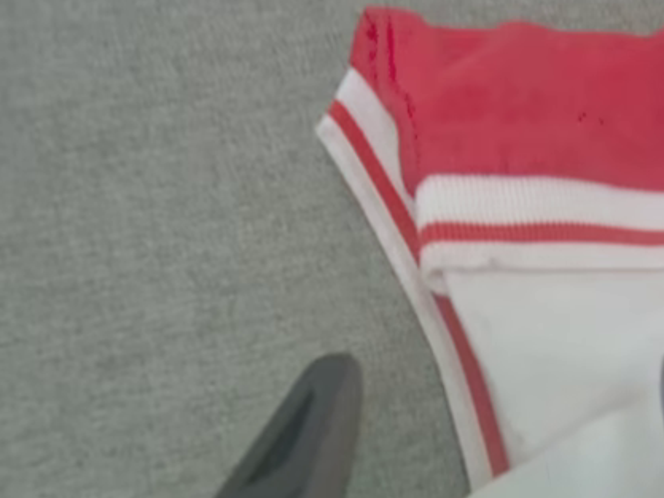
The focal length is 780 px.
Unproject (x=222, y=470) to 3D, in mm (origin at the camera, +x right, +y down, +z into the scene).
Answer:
(-19, 40, 148)

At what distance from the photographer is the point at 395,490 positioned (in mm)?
143

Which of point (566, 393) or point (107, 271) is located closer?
point (566, 393)

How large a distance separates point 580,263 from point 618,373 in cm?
2.1

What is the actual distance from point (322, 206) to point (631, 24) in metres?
0.084

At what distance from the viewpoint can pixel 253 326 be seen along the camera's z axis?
0.518 feet

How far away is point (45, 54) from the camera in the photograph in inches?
7.45

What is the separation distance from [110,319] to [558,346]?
0.279 feet

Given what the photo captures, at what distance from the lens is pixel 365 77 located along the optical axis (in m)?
0.165

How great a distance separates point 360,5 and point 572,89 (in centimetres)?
5.7

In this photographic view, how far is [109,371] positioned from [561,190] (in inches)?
3.57

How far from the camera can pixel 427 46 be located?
162 mm

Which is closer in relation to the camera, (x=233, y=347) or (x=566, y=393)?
(x=566, y=393)

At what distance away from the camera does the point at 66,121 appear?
18.1 centimetres

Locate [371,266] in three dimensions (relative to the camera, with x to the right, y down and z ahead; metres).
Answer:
(0.008, 0.003, 0.160)

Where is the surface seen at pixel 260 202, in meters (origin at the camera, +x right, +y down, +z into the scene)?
(-0.013, -0.009, 0.168)

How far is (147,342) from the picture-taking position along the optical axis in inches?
6.26

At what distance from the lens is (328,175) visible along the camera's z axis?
16.9cm

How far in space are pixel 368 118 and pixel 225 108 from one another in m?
0.033

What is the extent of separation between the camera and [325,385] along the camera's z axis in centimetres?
9.9
